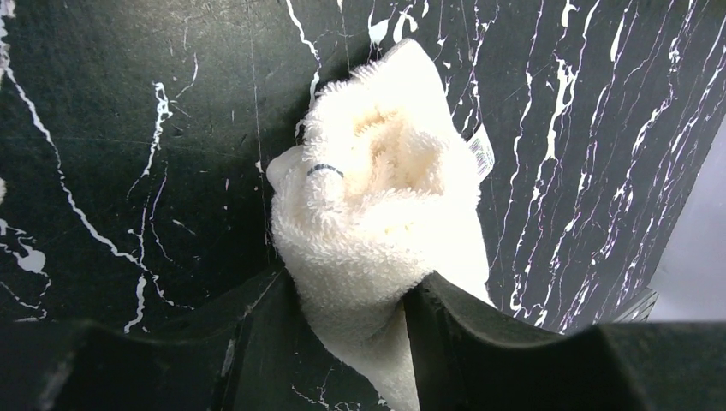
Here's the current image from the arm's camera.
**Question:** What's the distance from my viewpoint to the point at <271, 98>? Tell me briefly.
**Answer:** About 12.3 cm from the camera.

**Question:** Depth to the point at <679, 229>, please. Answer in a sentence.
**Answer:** The depth is 53.5 cm.

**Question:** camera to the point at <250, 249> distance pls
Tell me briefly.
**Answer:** Estimated at 14.0 cm.

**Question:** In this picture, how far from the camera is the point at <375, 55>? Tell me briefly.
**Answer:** About 13.9 cm.

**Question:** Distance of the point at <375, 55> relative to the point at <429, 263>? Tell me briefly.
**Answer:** About 8.1 cm.

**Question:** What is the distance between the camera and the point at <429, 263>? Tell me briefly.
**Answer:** 11.2 cm or so.

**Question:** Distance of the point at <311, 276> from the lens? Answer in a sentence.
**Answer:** The camera is 11.1 cm from the point at <311, 276>.

